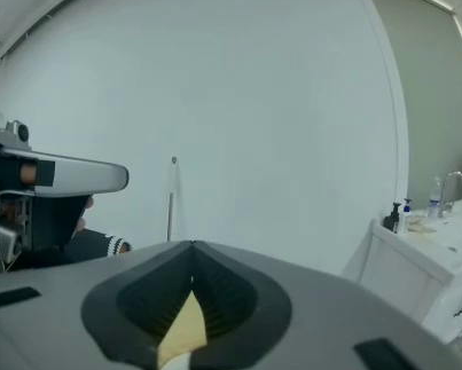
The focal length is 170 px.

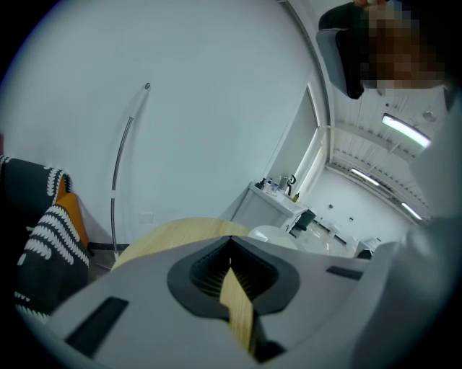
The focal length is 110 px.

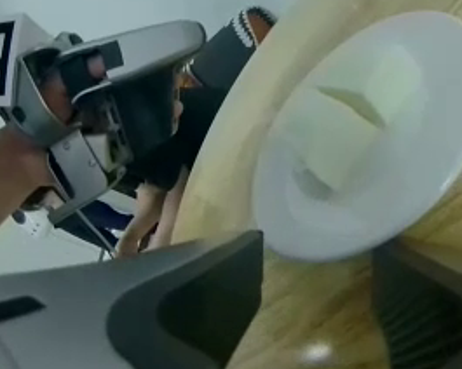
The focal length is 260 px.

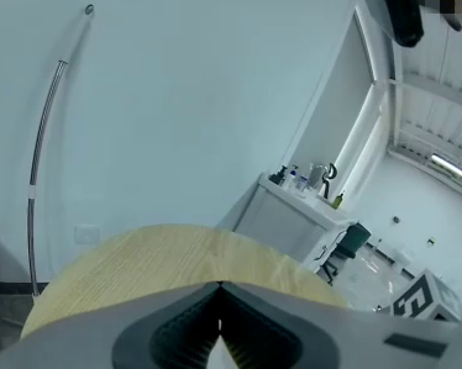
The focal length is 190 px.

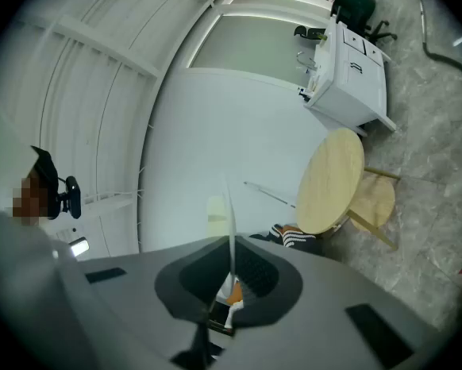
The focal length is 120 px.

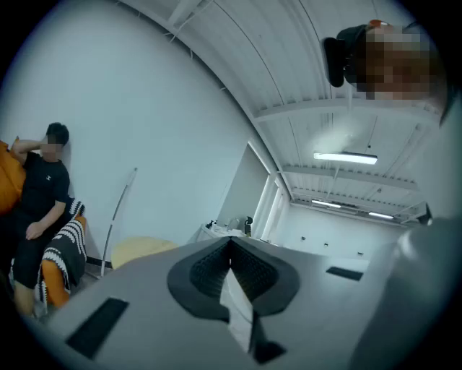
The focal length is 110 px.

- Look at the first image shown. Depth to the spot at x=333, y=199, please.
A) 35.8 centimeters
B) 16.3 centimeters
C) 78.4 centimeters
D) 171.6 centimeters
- C)
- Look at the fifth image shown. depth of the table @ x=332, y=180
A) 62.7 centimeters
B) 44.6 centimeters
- B)
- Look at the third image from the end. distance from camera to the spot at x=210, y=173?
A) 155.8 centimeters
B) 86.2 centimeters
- B)
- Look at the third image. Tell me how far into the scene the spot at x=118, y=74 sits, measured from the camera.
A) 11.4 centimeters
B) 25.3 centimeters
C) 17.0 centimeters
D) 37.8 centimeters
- C)
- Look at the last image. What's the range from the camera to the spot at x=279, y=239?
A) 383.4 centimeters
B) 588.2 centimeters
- A)
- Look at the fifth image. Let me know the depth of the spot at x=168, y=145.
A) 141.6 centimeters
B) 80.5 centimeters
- A)
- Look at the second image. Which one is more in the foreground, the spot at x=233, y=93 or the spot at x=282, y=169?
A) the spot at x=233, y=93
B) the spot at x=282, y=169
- A)
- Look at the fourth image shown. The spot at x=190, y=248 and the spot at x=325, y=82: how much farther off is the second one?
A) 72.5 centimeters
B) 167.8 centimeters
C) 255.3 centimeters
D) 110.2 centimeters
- A)
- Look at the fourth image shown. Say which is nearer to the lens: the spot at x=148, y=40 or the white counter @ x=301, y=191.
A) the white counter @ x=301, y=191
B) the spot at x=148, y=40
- B)
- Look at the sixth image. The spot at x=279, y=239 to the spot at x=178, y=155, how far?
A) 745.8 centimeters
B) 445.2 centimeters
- B)
